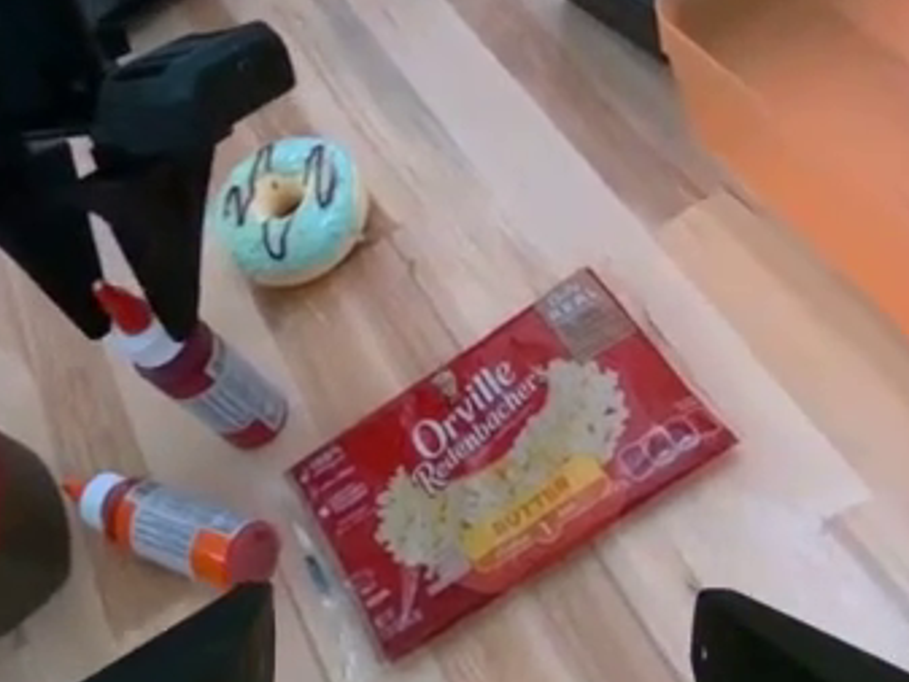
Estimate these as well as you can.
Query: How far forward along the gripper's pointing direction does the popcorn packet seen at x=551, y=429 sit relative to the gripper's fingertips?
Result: 24.6cm
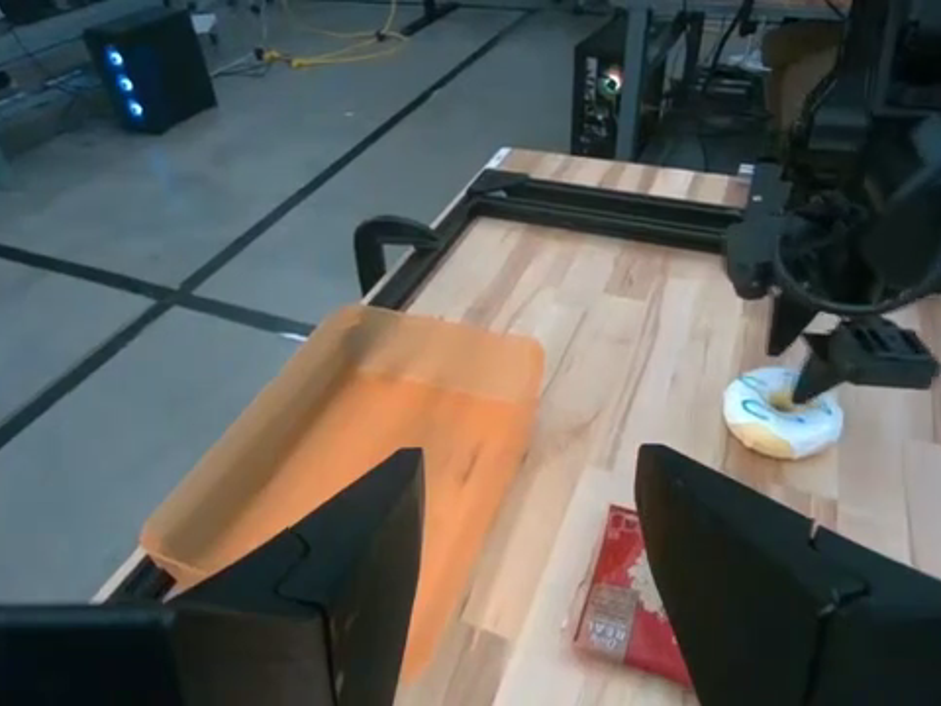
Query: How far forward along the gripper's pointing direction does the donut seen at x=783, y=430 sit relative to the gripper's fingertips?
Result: 32.0cm
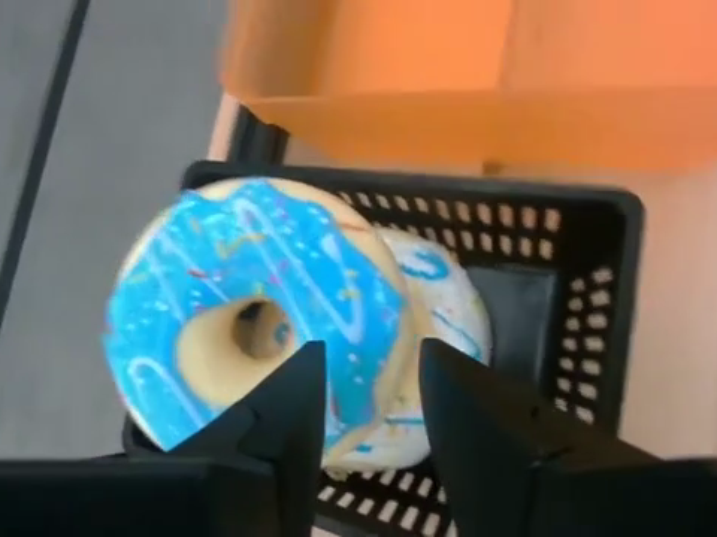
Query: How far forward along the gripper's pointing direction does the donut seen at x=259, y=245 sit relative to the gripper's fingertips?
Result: 1.9cm
